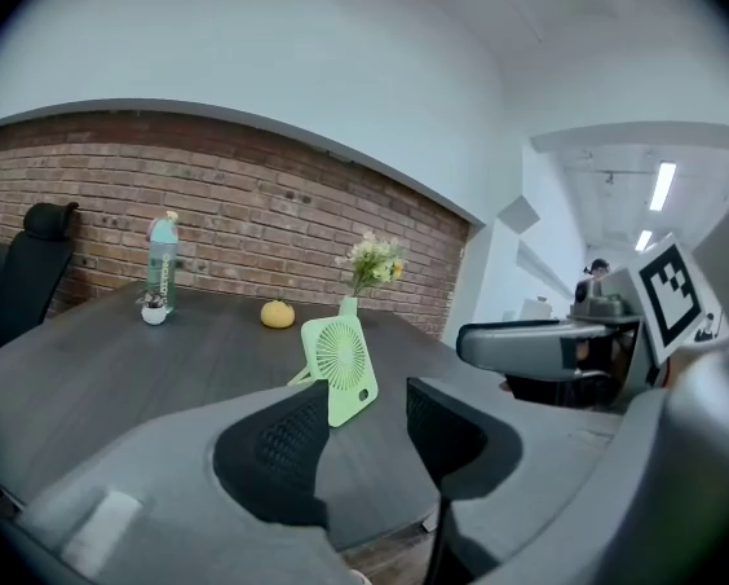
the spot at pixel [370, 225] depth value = 911 millimeters
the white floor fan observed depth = not in frame
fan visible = yep
